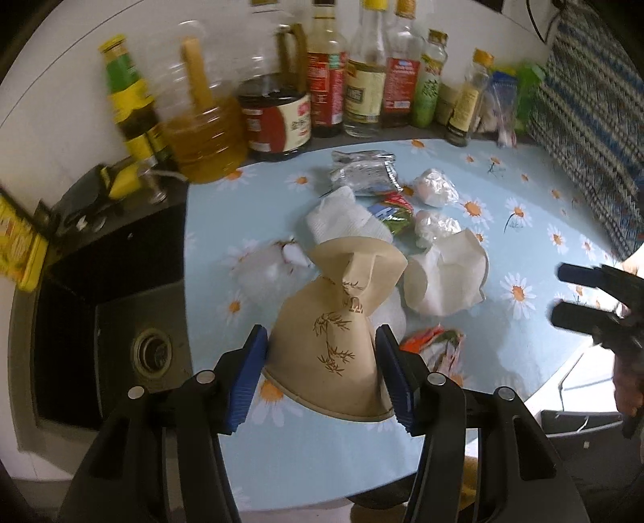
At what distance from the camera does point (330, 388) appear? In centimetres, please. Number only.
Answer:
9.0
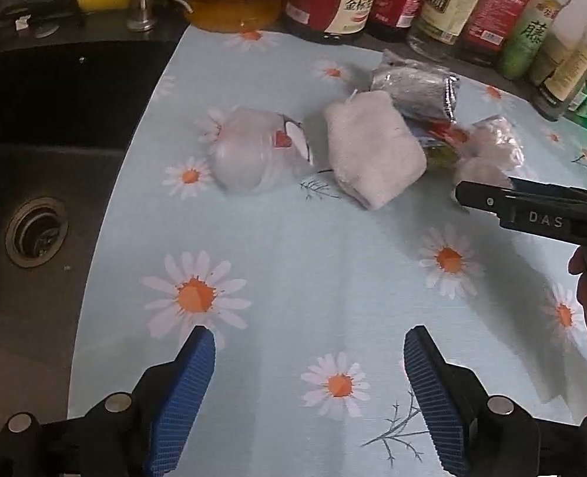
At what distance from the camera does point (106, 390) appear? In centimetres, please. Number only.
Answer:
18.1
